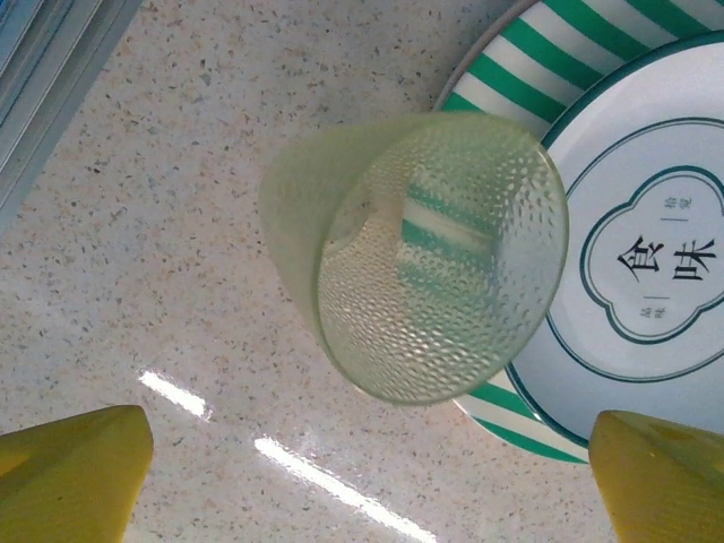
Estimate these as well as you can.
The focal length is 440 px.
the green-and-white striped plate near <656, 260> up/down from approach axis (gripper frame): Down: 2.1 cm.
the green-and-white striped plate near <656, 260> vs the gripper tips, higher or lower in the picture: Higher.
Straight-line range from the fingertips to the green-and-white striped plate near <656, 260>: 19.5 cm.
